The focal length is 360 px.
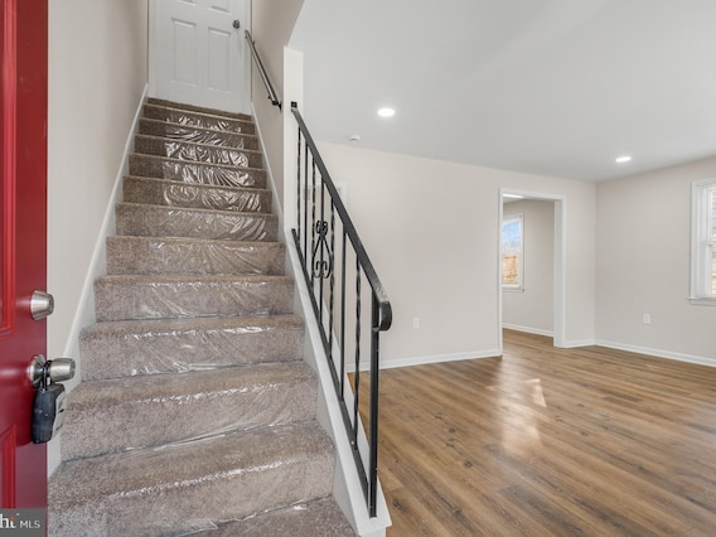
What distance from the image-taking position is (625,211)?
4.89 m

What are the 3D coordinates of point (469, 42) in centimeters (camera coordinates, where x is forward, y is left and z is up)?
(205, -63, 128)

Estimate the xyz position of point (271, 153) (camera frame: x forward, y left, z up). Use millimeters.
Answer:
(2691, 635, 850)

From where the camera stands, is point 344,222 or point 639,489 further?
point 639,489

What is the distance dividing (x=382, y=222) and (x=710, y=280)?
3818 mm

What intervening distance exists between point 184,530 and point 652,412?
3.20 meters

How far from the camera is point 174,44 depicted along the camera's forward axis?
3.69 m

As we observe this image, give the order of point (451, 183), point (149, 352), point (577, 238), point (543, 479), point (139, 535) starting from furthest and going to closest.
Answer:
point (577, 238) → point (451, 183) → point (543, 479) → point (149, 352) → point (139, 535)

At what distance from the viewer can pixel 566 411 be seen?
2.74m

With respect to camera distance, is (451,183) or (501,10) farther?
(451,183)

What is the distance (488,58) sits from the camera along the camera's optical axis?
221cm

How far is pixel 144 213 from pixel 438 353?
10.7ft

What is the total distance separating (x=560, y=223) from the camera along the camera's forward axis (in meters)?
5.04

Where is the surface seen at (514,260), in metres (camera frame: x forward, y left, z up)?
(6.49, -2.81, 0.15)

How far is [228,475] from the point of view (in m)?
1.22

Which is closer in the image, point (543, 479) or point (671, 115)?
point (543, 479)

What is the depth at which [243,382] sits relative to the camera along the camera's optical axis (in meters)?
1.47

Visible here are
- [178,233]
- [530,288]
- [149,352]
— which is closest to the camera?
[149,352]

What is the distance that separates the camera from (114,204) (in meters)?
2.06

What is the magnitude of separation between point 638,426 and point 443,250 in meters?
2.39

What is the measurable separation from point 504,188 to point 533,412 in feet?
9.59

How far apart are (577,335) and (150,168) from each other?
18.0 ft

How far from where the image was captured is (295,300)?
6.34 ft
